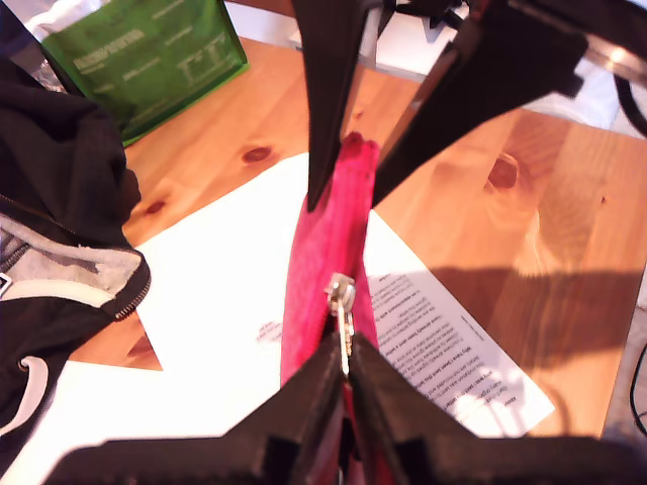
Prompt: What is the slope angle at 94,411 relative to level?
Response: ~0 deg

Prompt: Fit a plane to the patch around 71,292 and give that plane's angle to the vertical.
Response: ~77 deg

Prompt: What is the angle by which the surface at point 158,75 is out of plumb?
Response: ~1 deg

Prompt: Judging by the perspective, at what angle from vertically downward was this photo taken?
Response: ~34 deg

